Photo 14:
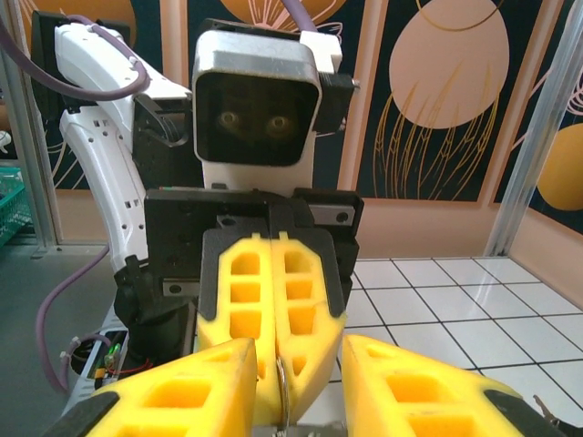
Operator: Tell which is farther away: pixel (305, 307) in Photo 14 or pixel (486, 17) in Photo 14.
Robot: Pixel (486, 17) in Photo 14
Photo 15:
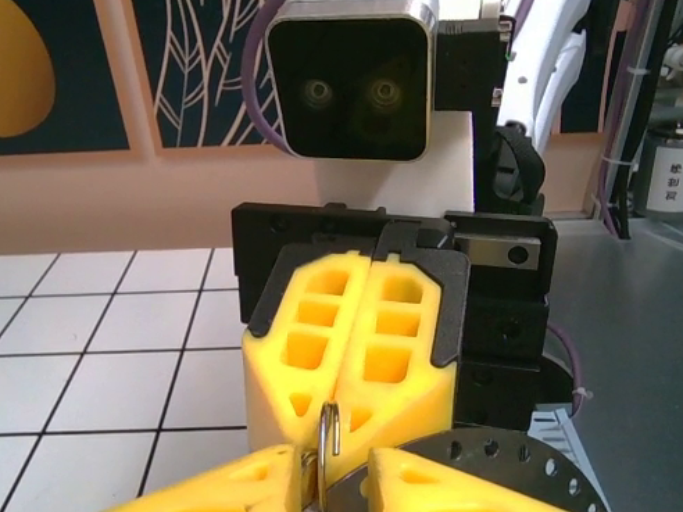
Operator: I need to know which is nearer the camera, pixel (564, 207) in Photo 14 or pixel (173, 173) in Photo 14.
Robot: Pixel (173, 173) in Photo 14
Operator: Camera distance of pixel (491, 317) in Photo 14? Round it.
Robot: 62 cm
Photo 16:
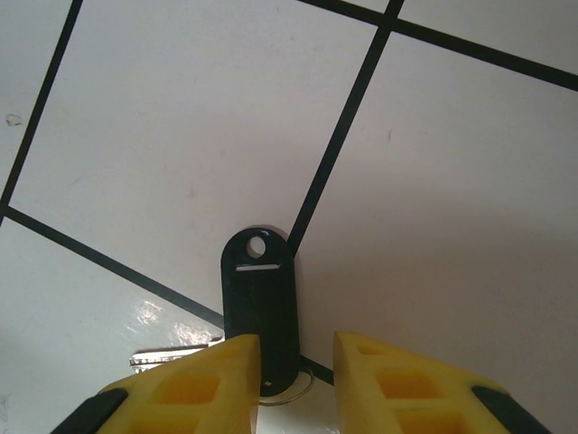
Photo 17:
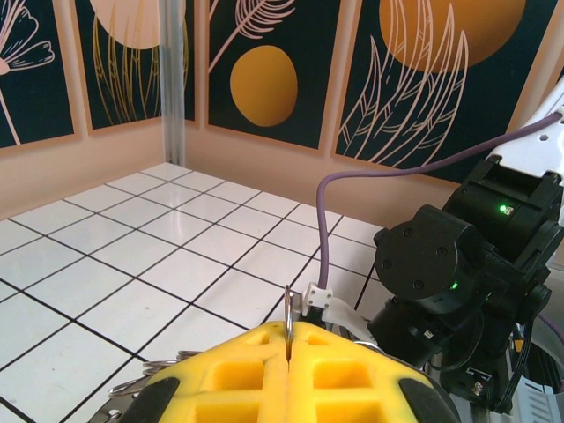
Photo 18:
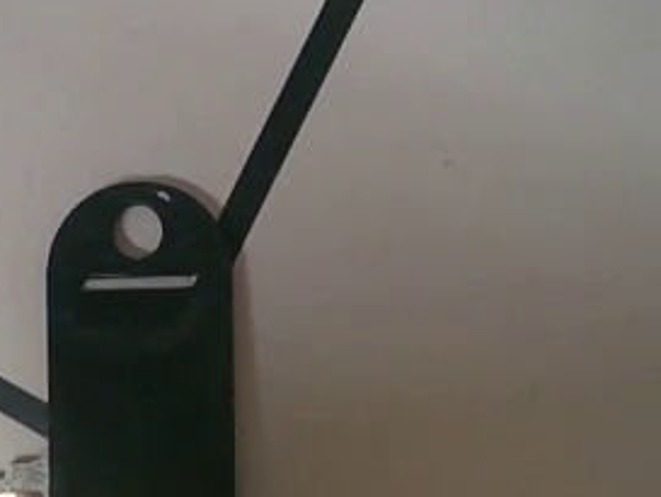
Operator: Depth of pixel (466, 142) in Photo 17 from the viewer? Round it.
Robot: 66 cm
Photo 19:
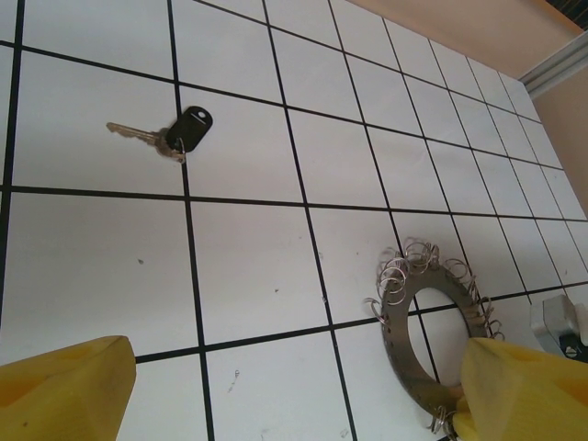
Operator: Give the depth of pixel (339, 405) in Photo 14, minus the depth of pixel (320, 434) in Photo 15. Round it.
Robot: 33 cm
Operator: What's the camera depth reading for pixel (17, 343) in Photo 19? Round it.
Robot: 18 cm
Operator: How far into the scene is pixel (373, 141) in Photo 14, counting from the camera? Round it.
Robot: 75 cm
